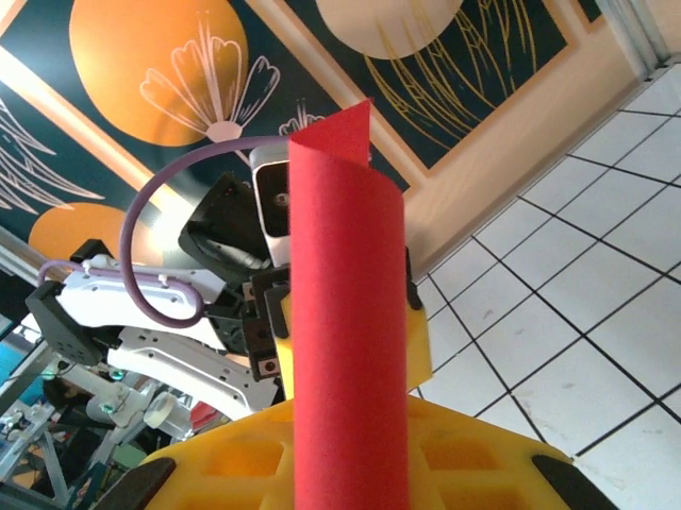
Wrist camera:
Query: At what distance from the camera does the point at (548, 194) appear in m? A rough figure will do. Just the number.
Result: 0.65
Query: Guess how far the point at (566, 286) is from the lens. Measure in m. A rough figure will do. Just the number.
Result: 0.51
Query: How far away from the viewer does the point at (220, 458) sit in m? A rough figure will do. Just the number.
Result: 0.07
Query: For this image, determine the depth of the point at (146, 83). Measure in m. A rough figure will do. Just the number.
Result: 0.66
Query: Which is at less depth: the point at (575, 368) or the point at (540, 157)?
Result: point at (575, 368)
Query: What's the depth to the point at (424, 95) in m? A rough figure will do. Just the number.
Result: 0.71
Query: For the log: distance between the point at (548, 194) and the point at (424, 95) in m? A rough figure will do. Just the number.
Result: 0.26
